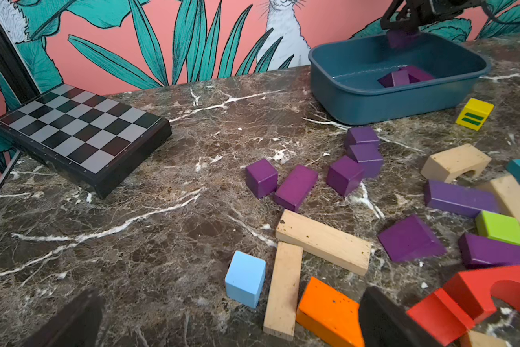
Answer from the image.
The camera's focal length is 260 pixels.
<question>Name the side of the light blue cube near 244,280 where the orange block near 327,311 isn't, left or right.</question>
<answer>left</answer>
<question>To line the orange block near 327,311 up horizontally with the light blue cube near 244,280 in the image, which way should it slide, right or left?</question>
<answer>left</answer>
